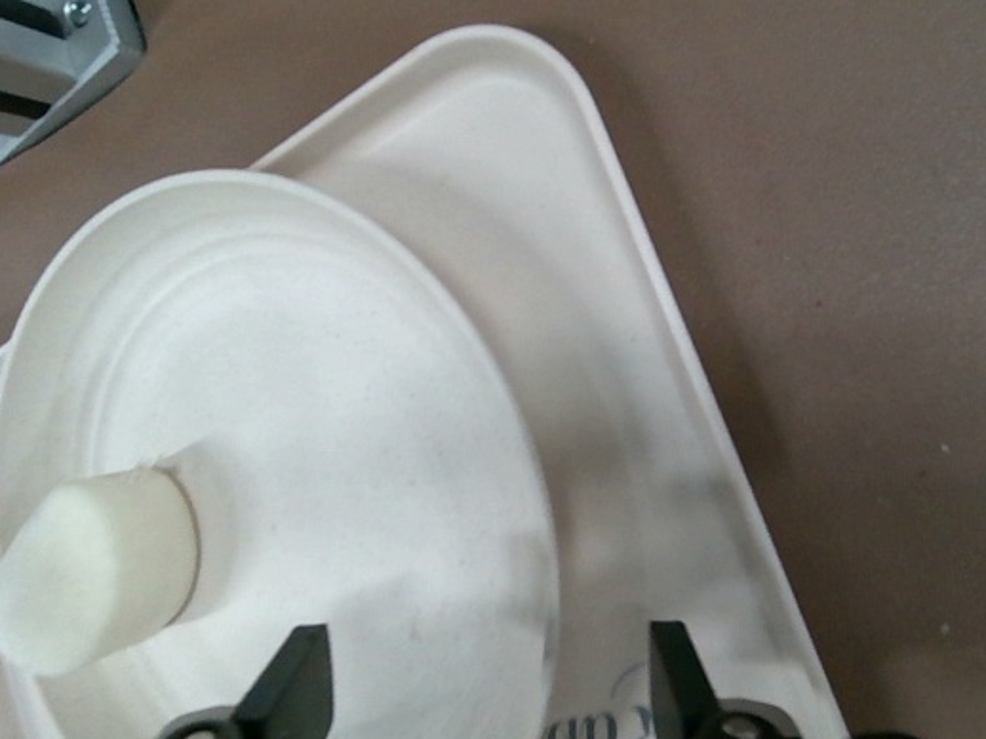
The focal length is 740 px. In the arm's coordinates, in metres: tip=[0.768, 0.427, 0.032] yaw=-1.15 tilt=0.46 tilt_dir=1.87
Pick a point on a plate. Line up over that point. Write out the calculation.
Plate: pixel (231, 332)
Where the gripper would land: (539, 611)
Gap right in the image ≈ -0.096 m
Gap up in the image ≈ 0.072 m
Image right, in the arm's axes = (cos(yaw), sin(yaw)) = (cos(-1.15), sin(-1.15)) = (0.408, -0.913)
Image up, in the arm's axes = (-sin(yaw), cos(yaw)) = (0.913, 0.408)
Move = gap right × image right + gap up × image up = -0.096 × (0.408, -0.913) + 0.072 × (0.913, 0.408) = (0.027, 0.117) m
Target = tip + move = (0.768, 0.427) + (0.027, 0.117) = (0.795, 0.544) m
Length of the move = √(0.027² + 0.117²) = 0.120 m
Lined up before the move (within 0.02 m)? 0.120 ≥ 0.02, so no
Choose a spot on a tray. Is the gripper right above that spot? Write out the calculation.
Tray: pixel (471, 149)
Where the gripper would land: (539, 611)
Gap right in the image ≈ -0.017 m
Gap up in the image ≈ 0.117 m
Image right, in the arm's axes = (cos(yaw), sin(yaw)) = (cos(-1.15), sin(-1.15)) = (0.408, -0.913)
Image up, in the arm's axes = (-sin(yaw), cos(yaw)) = (0.913, 0.408)
Move = gap right × image right + gap up × image up = -0.017 × (0.408, -0.913) + 0.117 × (0.913, 0.408) = (0.100, 0.063) m
Target = tip + move = (0.768, 0.427) + (0.100, 0.063) = (0.868, 0.490) m
Length of the move = √(0.100² + 0.063²) = 0.118 m
Lined up (within 0.02 m)? 0.118 ≥ 0.02, so no
